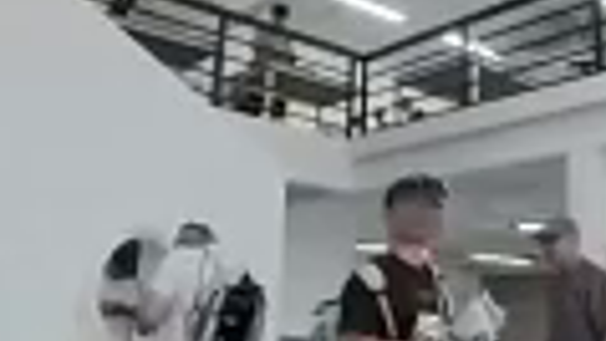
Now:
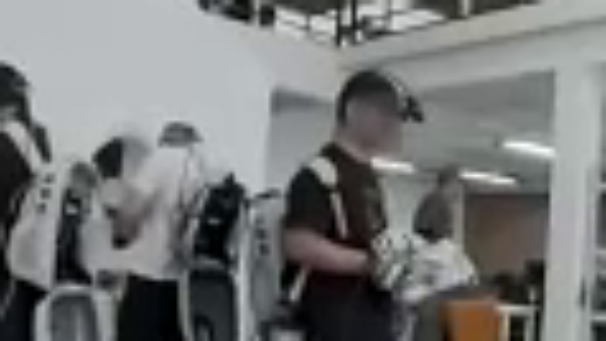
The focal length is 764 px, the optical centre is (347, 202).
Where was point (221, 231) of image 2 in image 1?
[239, 331]
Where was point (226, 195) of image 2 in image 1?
[243, 295]
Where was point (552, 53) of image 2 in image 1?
[563, 136]
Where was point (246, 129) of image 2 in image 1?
[263, 225]
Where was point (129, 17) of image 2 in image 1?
[143, 116]
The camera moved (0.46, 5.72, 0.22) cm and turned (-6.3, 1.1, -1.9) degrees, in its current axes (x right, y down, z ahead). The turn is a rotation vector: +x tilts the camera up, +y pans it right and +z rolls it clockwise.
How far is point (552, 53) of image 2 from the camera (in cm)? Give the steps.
Match in image 1: (563, 136)
Lens distortion: small
Without the rotation = (563, 136) rotated by (6.3, -1.1, 1.9) degrees = (554, 58)
Shift in y = 58 - 53 = 5 px, too small to triangulate
Depth ≈ 490.6 cm
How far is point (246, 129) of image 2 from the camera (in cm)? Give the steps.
Match in image 1: (263, 225)
Lens distortion: small
Without the rotation = (263, 225) rotated by (6.3, -1.1, 1.9) degrees = (249, 138)
Shift in y = 138 - 129 = 9 px, too small to triangulate
Depth ≈ 427.8 cm
